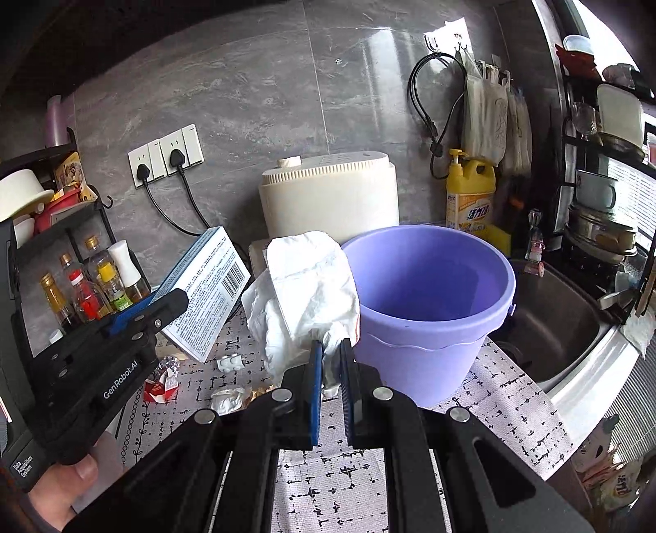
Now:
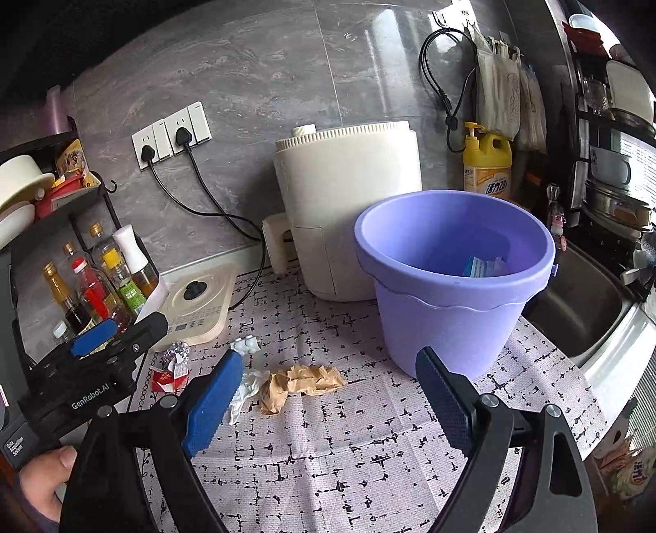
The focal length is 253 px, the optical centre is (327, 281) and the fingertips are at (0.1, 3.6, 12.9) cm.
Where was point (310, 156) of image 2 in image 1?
[292, 193]
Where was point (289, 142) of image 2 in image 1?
[274, 177]
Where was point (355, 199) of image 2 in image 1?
[332, 234]
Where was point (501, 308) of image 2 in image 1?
[452, 346]
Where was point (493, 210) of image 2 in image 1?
[461, 246]
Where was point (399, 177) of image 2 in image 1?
[375, 213]
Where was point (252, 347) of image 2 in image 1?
[237, 365]
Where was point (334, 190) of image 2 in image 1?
[313, 225]
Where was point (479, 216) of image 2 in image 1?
[446, 252]
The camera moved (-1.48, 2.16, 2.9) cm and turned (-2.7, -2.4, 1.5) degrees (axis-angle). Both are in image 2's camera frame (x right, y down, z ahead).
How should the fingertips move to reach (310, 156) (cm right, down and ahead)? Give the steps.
Same point in image 1: (292, 193)
Lens distortion: too large to triangulate
Estimated depth ≈ 26.8 cm
Right of the camera ≈ -2.1 cm
Down from the camera ≈ -14.5 cm
From the fingertips = (right, down, depth) - fingertips = (-2.1, -14.5, 26.8) - (0.1, 3.6, 12.9) = (-2.2, -18.1, 13.9) cm
Between the fingers? no
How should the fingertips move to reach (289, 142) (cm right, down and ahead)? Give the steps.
Same point in image 1: (274, 177)
Lens distortion: too large to triangulate
Estimated depth ≈ 27.0 cm
Right of the camera ≈ -4.6 cm
Down from the camera ≈ -16.8 cm
From the fingertips = (right, down, depth) - fingertips = (-4.6, -16.8, 27.0) - (0.1, 3.6, 12.9) = (-4.7, -20.4, 14.1) cm
Between the fingers? no
